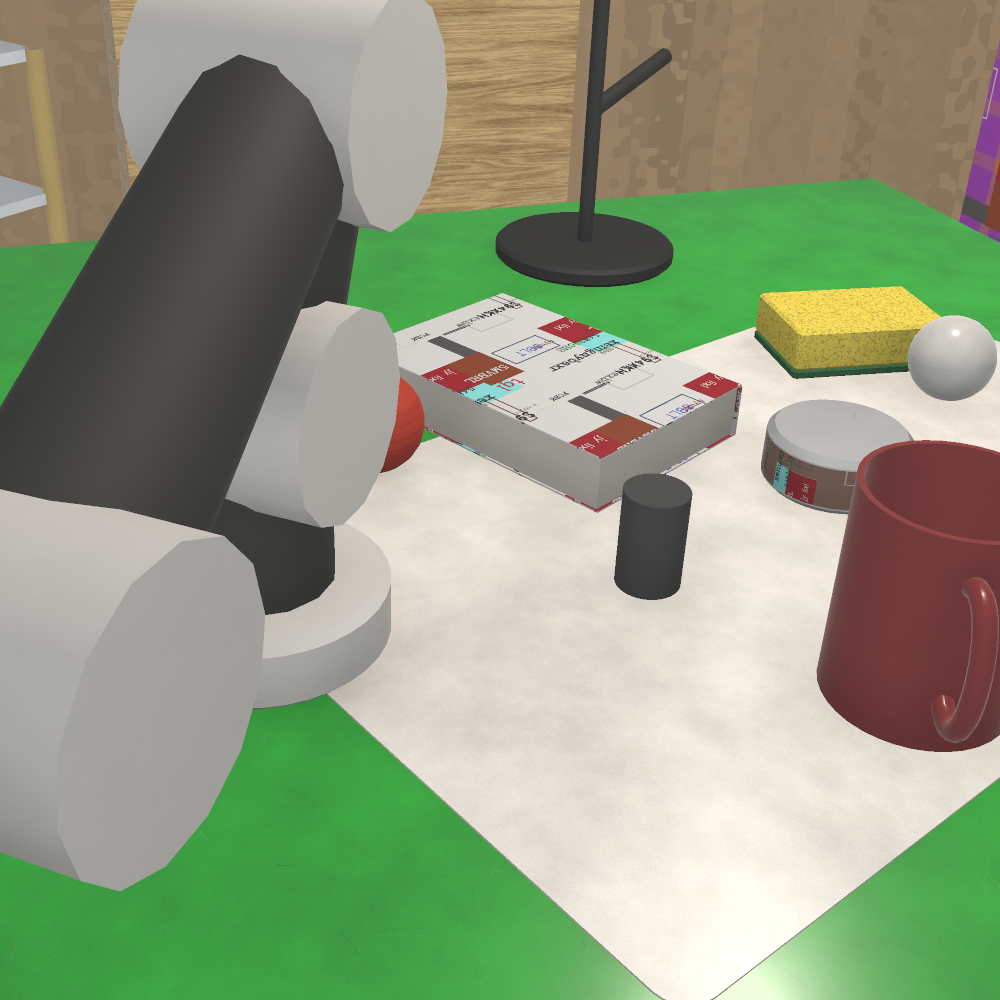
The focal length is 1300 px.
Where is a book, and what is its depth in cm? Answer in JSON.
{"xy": [562, 398], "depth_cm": 78.0}
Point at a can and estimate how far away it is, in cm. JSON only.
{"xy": [824, 450], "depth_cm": 73.7}
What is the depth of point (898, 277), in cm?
108.2
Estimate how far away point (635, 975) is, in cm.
46.4
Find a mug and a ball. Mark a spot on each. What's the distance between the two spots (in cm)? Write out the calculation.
Mug: at (919, 599), depth ≈ 53.8 cm
Ball: at (952, 358), depth ≈ 84.4 cm
Difference in the image plane ≈ 17.9 cm
Depth difference = 84.4 - 53.8 = 30.6 cm
Distance = √(difference in the image plane² + depth difference²) = √(17.9² + 30.6²) = 35.5 cm
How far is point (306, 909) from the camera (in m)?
0.485
